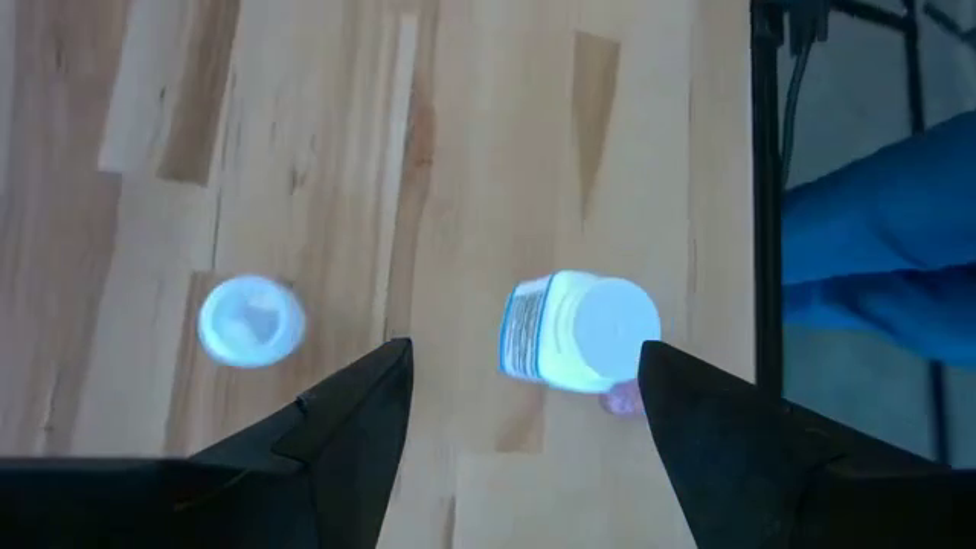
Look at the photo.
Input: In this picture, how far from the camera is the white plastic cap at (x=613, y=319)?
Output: ~19.7 cm
